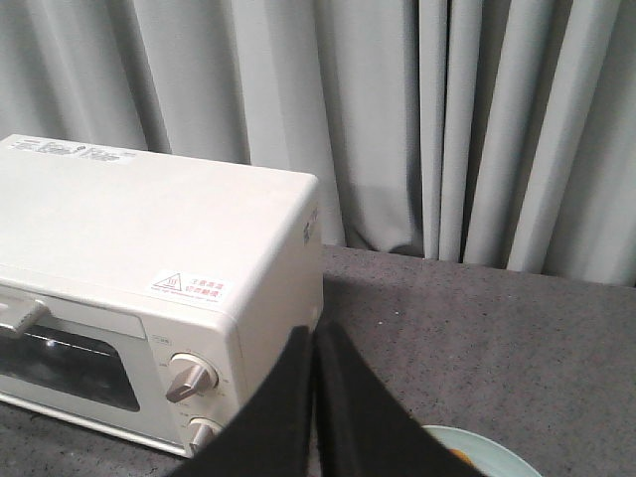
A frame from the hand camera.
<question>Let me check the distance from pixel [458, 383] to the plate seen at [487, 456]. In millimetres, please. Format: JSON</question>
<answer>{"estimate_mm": 92}</answer>
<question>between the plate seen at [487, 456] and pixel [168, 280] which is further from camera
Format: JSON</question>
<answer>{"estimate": "plate seen at [487, 456]"}</answer>
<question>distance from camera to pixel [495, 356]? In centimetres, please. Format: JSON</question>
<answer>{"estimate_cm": 53.0}</answer>
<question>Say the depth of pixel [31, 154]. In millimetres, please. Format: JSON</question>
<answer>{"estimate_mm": 511}</answer>
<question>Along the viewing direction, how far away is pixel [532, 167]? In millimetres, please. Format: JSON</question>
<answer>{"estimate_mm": 588}</answer>
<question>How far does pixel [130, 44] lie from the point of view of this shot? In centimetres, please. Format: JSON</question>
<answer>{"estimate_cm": 65.2}</answer>
